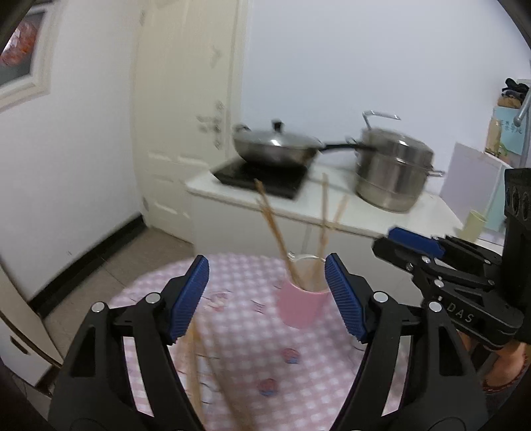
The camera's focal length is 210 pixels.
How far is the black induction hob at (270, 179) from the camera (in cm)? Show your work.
True size ~ 27.7 cm
Edge pixels: (212, 172), (302, 183)
Apparent size = sqrt((302 - 212)**2 + (183 - 172)**2) = 91 px
Depth = focal length * true size / apparent size = 210 * 27.7 / 91 = 63.9 cm
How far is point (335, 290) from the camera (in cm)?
10.0
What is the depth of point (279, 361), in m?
0.248
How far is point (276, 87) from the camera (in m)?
0.838
